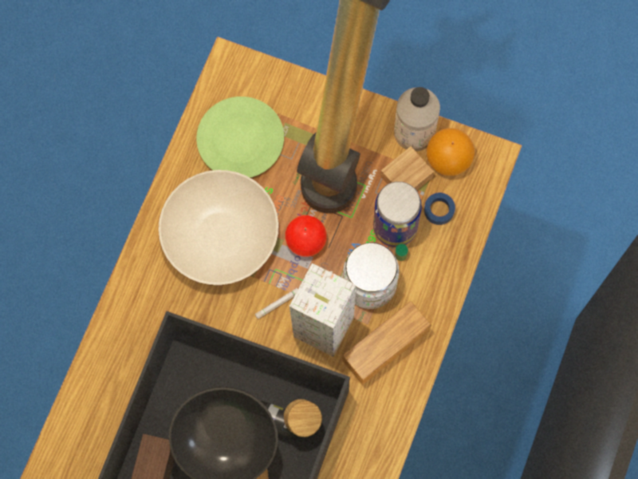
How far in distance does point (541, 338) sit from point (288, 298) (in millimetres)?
1096

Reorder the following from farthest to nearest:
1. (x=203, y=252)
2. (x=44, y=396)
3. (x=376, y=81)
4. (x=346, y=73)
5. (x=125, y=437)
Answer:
(x=376, y=81) > (x=44, y=396) > (x=203, y=252) > (x=125, y=437) > (x=346, y=73)

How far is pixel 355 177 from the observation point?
7.420 feet

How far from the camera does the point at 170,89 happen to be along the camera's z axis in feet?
10.997

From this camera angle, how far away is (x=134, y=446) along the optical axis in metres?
2.173

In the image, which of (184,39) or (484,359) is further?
(184,39)

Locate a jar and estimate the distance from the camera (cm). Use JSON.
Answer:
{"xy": [396, 214], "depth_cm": 214.0}

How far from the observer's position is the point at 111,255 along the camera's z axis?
323.4 cm

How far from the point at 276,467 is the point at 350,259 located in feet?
1.135

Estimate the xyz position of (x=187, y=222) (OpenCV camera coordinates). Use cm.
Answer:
(-21.8, -2.8, 226.9)

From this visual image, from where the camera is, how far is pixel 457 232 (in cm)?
227.0

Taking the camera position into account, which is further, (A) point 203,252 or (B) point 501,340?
(B) point 501,340

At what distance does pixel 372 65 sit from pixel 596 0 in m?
0.582

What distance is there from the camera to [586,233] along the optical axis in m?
3.236

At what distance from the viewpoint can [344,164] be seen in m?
2.139

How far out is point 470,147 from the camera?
2.249 meters

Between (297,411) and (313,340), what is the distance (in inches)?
4.80

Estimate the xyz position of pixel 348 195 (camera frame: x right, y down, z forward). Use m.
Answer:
(0.049, -0.071, 2.252)
